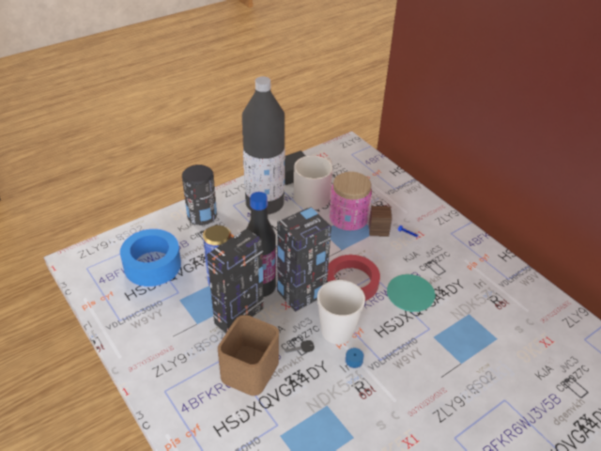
Question: I want to know how far the point at x=334, y=248 is from the camera.
Options: 0.36 m | 0.86 m | 0.55 m | 1.32 m
Answer: 1.32 m

Question: I want to know how far the coaster at x=410, y=292 is from the camera.
Options: 1.23 m | 0.69 m
Answer: 1.23 m

Question: I want to know how far the point at x=167, y=310 is from the camera.
Options: 2.10 m | 1.19 m
Answer: 1.19 m

